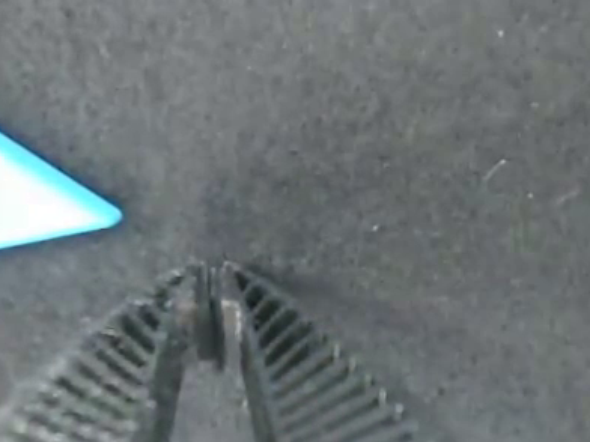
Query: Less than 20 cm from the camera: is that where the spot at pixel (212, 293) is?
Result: yes
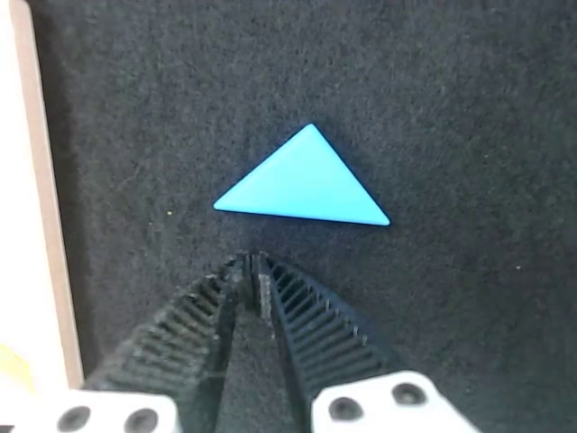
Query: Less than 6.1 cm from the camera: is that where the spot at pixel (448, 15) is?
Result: no
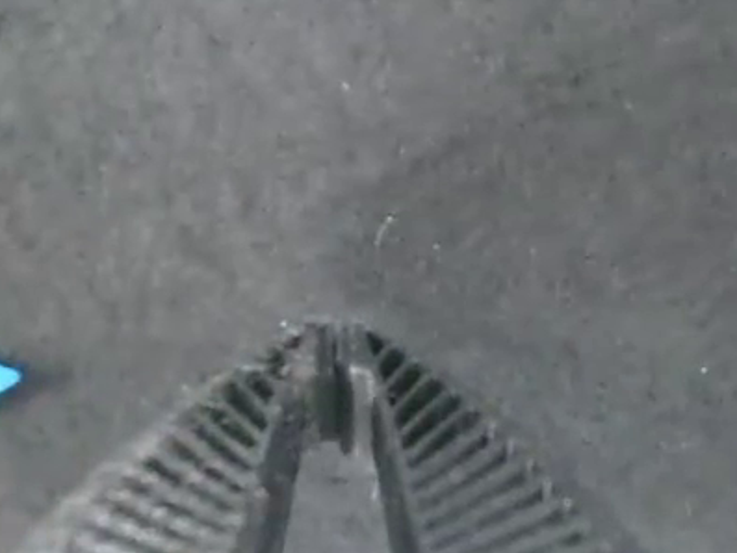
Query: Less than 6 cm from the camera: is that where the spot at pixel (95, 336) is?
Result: no
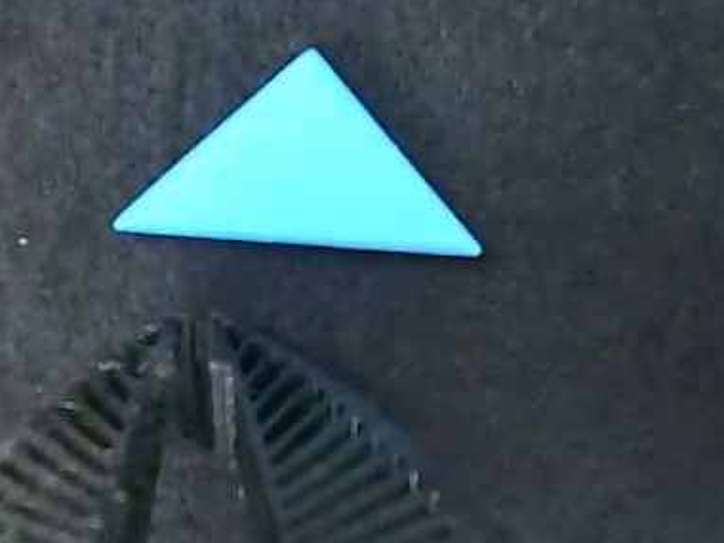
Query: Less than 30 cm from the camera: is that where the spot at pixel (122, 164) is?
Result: yes
